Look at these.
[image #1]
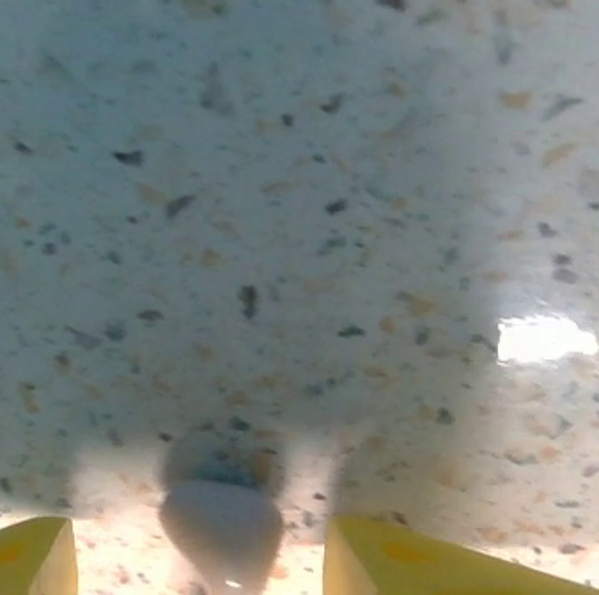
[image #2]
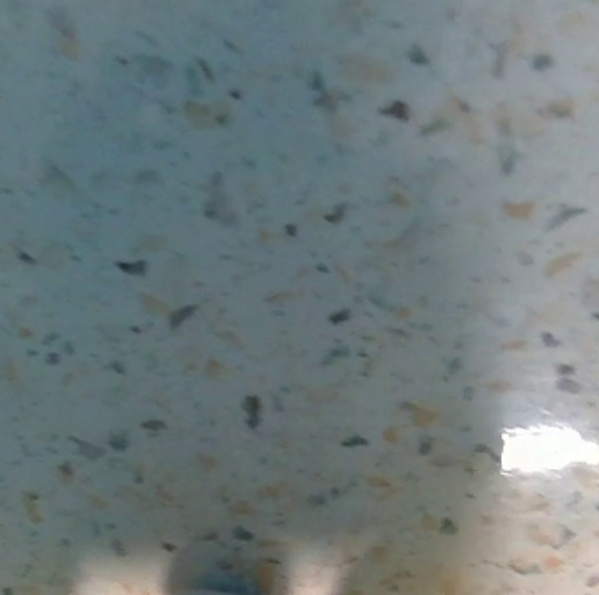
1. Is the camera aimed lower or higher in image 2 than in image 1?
higher
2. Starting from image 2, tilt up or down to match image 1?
down
